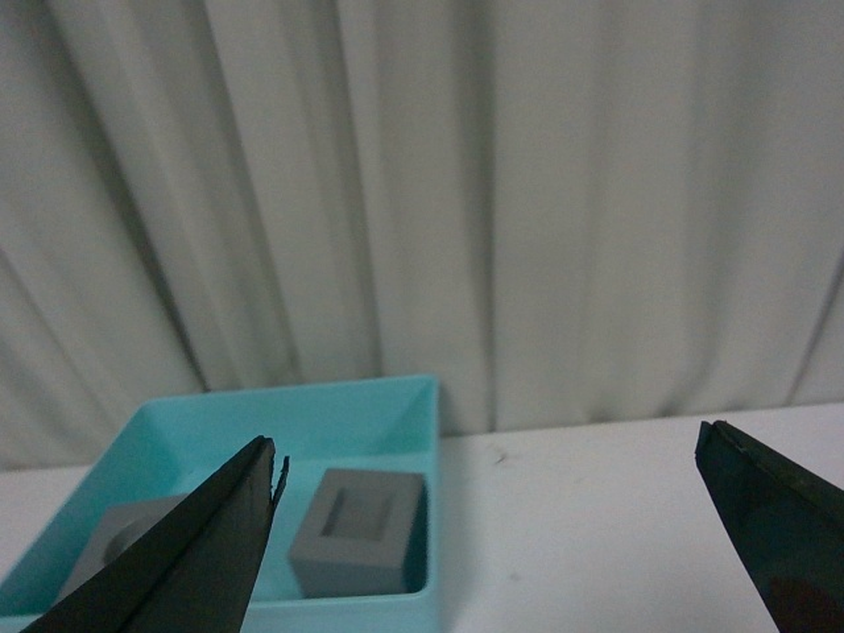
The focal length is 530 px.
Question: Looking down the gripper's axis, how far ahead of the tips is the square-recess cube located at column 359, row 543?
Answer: 0.181 m along the approach axis.

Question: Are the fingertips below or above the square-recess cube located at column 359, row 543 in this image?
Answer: The fingertips appear above the square-recess cube located at column 359, row 543 in the image.

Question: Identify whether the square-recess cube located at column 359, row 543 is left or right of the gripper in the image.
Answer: For the square-recess cube located at column 359, row 543, it's left.

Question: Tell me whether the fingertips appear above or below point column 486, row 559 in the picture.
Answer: The fingertips appear above point column 486, row 559 in the picture.

